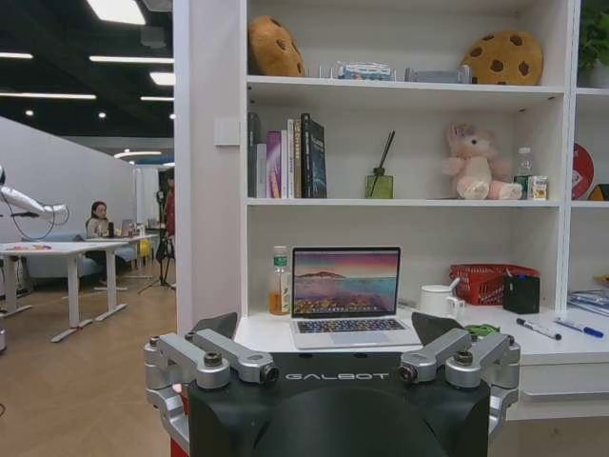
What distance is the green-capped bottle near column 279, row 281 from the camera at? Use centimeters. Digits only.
109.2
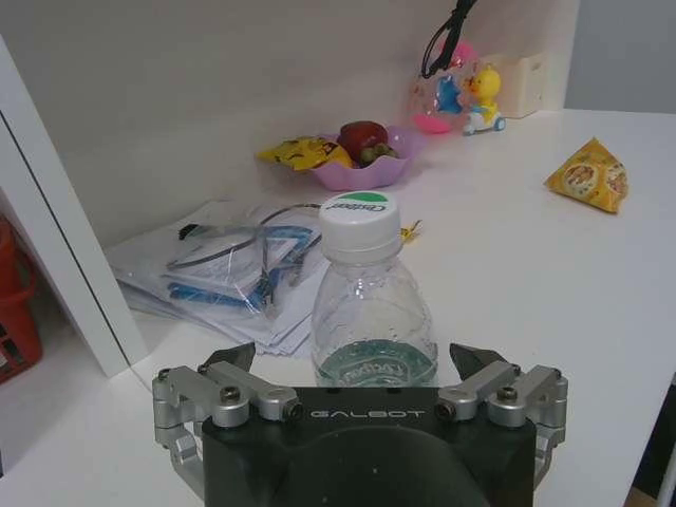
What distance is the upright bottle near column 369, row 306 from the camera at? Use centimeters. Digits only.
16.9
